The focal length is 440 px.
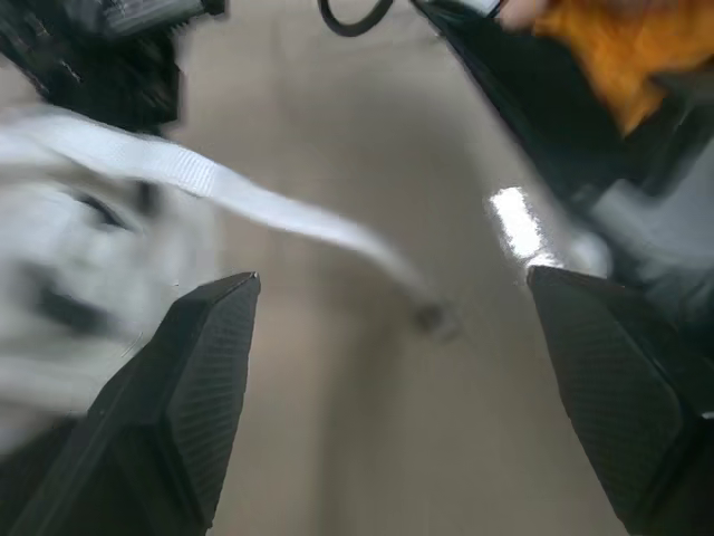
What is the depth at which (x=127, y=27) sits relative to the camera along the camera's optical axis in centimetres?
14.5

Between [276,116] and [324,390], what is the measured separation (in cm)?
15.9

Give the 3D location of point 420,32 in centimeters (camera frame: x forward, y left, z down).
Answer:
(31.8, -4.2, -16.7)

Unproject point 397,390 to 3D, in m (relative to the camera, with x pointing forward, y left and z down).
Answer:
(0.136, -0.011, 0.039)

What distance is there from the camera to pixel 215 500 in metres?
0.070

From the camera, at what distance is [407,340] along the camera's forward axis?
14.8cm

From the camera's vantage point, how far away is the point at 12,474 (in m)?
0.064

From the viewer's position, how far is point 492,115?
0.247 meters

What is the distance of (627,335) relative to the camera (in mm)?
67

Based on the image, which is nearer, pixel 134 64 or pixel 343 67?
pixel 134 64

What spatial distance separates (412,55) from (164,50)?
7.07 inches

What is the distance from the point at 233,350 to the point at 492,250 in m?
0.122

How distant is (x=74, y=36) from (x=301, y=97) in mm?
124

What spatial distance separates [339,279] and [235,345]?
0.079 m

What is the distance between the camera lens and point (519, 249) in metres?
0.178

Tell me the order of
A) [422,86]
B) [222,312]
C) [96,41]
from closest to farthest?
[222,312] → [96,41] → [422,86]

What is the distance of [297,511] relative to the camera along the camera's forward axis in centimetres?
11.1

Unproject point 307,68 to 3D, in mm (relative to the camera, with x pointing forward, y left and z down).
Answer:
(272, 33, -120)

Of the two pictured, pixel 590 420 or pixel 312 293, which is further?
pixel 312 293

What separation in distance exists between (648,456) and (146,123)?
17.9 centimetres

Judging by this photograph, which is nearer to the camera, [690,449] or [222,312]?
[690,449]

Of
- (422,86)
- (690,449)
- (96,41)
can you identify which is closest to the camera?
(690,449)

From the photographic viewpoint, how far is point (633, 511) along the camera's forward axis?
2.57 inches
